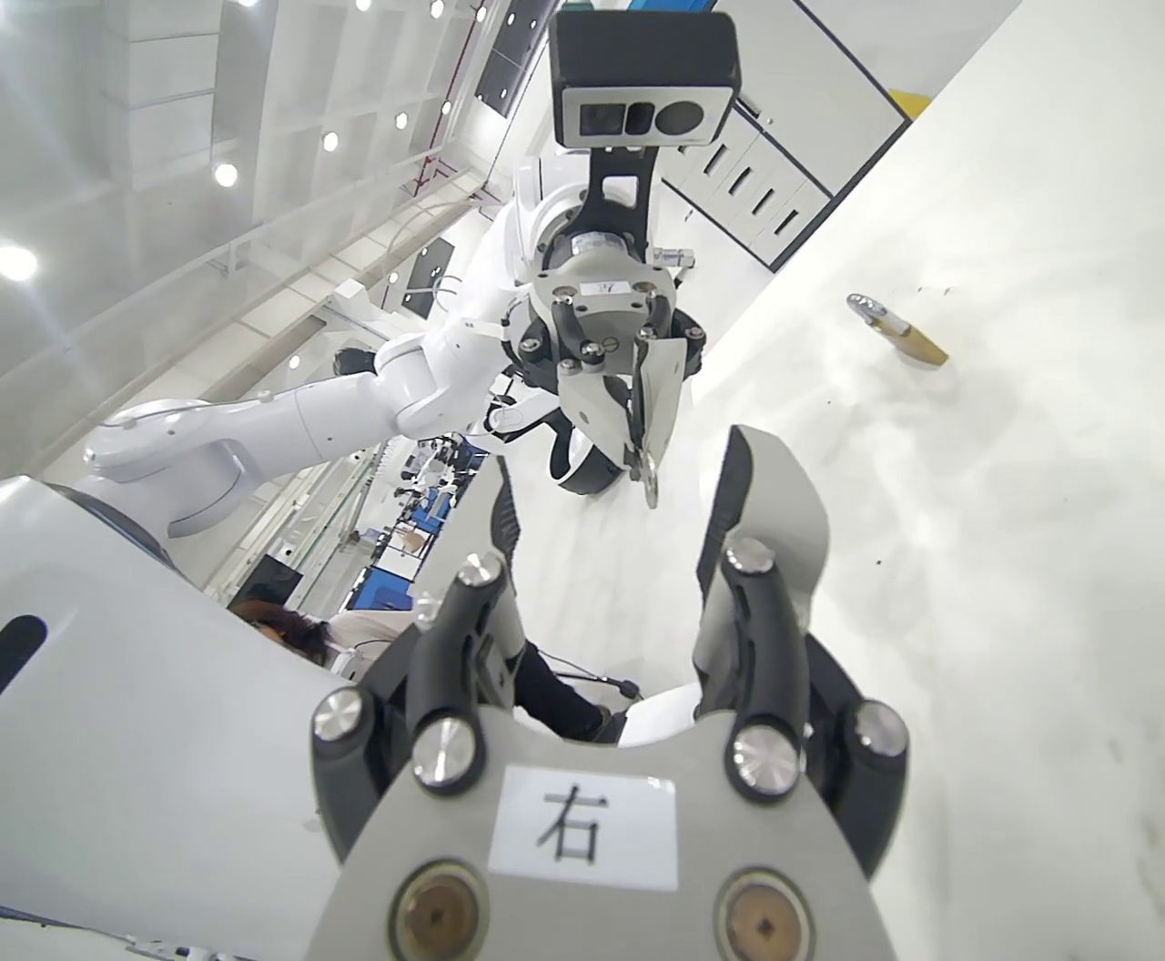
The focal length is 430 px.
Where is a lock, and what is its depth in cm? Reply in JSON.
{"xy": [900, 330], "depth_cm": 25.4}
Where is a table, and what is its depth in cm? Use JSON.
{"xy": [1020, 509], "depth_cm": 18.3}
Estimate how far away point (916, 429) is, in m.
0.25
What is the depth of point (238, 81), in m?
2.91
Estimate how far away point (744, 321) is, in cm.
52.0
